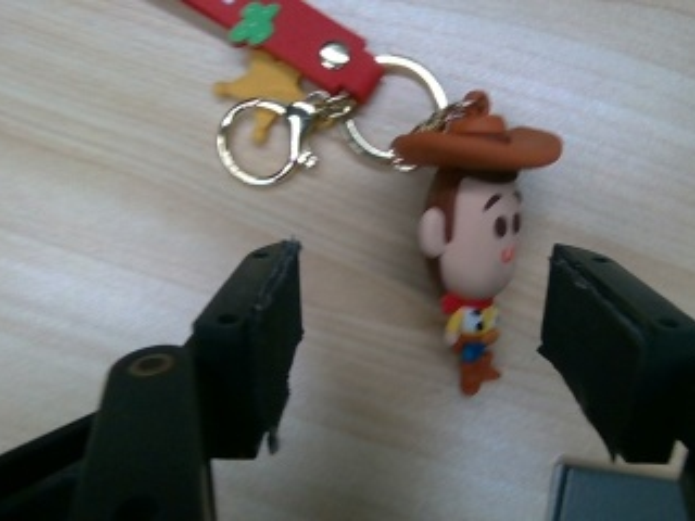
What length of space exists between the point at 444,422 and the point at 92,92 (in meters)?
0.137

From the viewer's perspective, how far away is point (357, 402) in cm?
13.7

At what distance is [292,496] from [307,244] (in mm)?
74

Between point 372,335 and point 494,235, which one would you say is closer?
point 494,235

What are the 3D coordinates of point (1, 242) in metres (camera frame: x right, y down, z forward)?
(-0.097, -0.005, 0.139)

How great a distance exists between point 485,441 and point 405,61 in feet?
0.368

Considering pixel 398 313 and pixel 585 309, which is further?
pixel 398 313

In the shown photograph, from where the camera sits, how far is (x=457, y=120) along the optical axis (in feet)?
0.370

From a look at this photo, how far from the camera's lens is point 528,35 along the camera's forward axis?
130 millimetres

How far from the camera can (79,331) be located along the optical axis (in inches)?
5.49

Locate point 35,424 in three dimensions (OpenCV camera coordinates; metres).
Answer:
(-0.088, 0.047, 0.141)

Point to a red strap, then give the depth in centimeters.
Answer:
(285,33), 13.0 centimeters

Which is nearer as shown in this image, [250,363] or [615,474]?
[250,363]

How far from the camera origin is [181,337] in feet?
0.453

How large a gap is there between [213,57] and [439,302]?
0.308 ft

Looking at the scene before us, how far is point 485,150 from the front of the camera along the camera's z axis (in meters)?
0.104

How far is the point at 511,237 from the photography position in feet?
0.380

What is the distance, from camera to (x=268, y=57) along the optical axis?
0.133 meters
